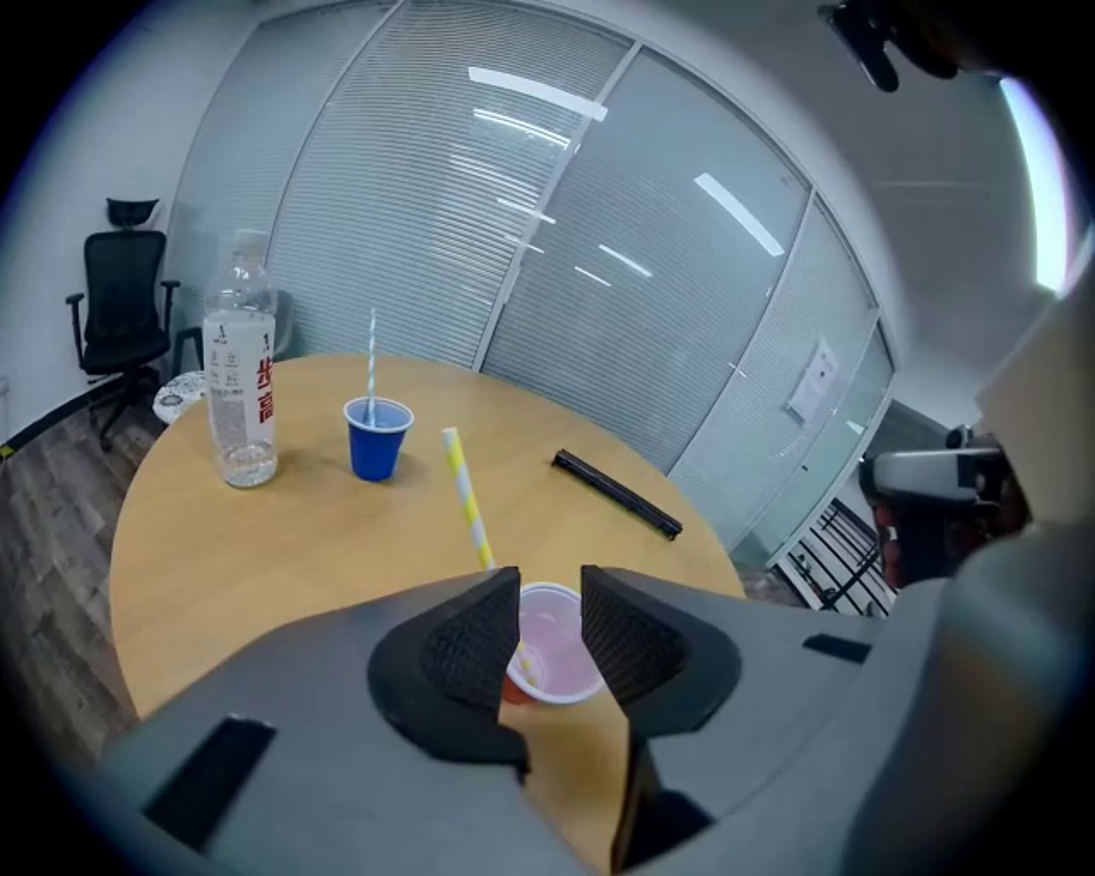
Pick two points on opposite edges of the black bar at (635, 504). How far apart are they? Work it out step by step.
Physical span ≈ 26.2 cm
Opposite edges: (556, 454), (679, 532)
Apparent span = √((679 - 556)² + (532 - 454)²) = 146 px
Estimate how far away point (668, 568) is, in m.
0.344
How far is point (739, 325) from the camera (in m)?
0.969
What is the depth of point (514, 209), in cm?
73.0
